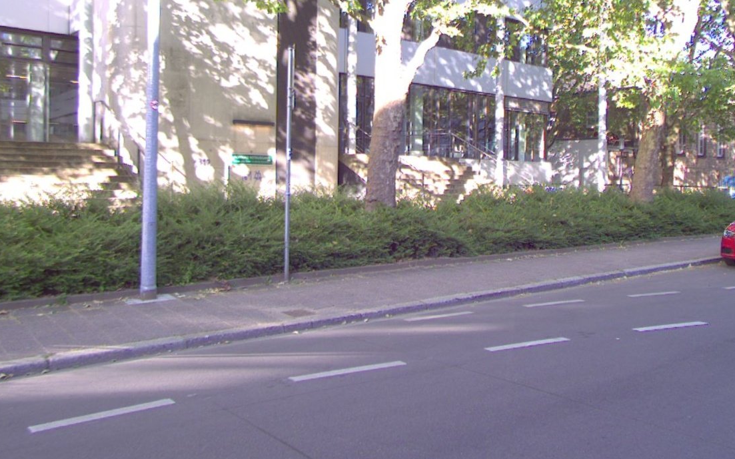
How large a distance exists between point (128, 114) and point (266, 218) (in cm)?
779

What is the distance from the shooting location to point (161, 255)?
28.6 ft

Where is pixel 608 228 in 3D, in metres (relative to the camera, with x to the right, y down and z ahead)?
(5.42, -0.03, 14.86)

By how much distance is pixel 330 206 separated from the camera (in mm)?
11655

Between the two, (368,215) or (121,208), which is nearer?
(121,208)

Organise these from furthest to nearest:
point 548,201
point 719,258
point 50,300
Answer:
point 548,201 > point 719,258 > point 50,300

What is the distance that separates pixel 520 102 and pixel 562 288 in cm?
2433

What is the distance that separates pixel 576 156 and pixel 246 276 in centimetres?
3815

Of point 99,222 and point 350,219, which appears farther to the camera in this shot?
point 350,219

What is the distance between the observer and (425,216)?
11660 mm

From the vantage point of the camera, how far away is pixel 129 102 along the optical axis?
16430mm

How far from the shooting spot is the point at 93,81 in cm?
1744

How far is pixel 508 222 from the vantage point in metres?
12.9

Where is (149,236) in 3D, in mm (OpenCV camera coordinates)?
(-2613, 77, 8013)

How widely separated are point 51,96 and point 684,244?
19.0 metres

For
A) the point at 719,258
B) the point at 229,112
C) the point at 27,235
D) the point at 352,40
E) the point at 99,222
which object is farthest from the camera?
the point at 352,40

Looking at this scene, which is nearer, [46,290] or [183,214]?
[46,290]

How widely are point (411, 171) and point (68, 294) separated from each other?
1434 cm

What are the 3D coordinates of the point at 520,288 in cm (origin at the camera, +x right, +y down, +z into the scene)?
(223, 82, 972)

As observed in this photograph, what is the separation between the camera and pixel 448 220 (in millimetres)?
11906

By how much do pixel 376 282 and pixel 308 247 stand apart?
3.80 ft

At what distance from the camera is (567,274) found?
35.3 feet

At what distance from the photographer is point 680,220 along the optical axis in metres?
17.0
